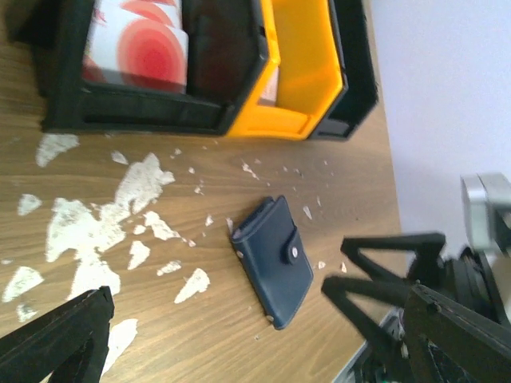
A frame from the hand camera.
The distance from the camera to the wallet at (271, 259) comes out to 282 mm.
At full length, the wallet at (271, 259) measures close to 112 mm.
